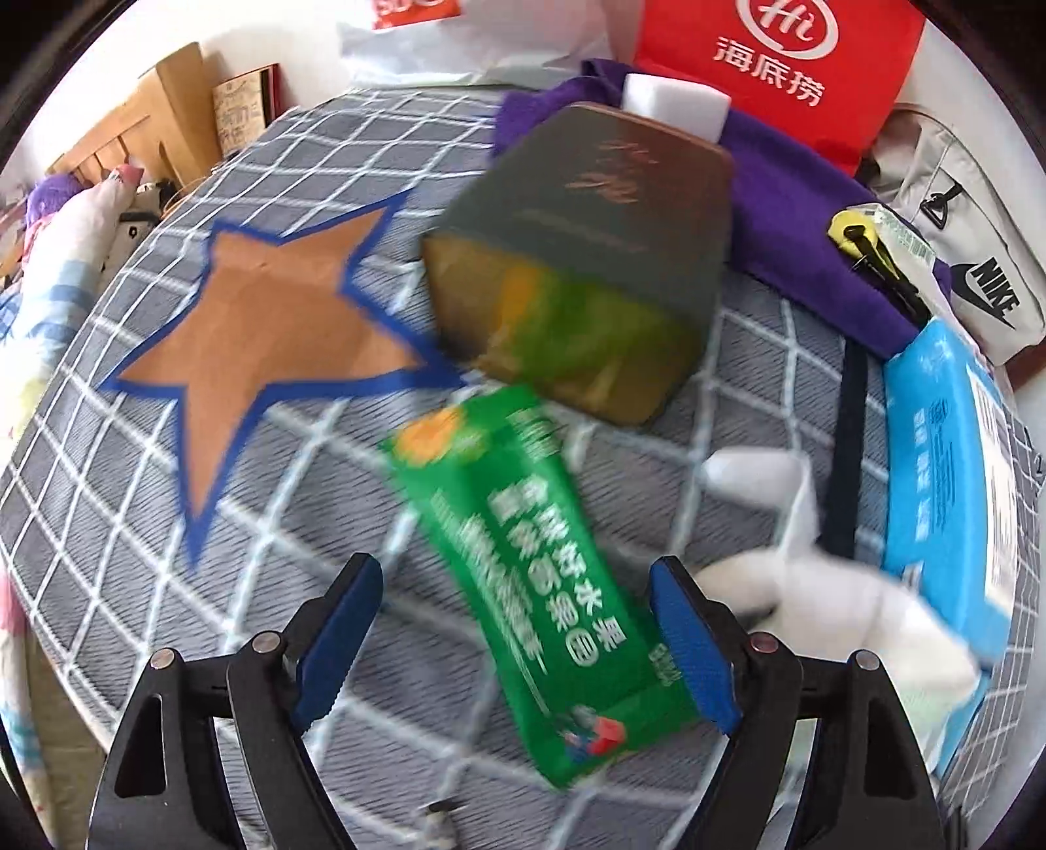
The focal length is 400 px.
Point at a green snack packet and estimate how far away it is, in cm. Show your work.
Pixel: (517, 556)
Opposite edges: (472, 612), (598, 550)
Size in pixels = √((598 − 472)² + (612 − 550)²) = 140 px
Real size ≈ 3.9 cm
Distance = focal length × real size / size in pixels = 400 × 3.9 / 140 = 11.1 cm
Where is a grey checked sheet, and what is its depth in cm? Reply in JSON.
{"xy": [314, 524], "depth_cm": 11.6}
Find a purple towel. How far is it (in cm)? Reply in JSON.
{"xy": [785, 184], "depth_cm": 21.0}
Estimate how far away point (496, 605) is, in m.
0.103
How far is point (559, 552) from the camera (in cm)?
10.6
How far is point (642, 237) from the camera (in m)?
0.086
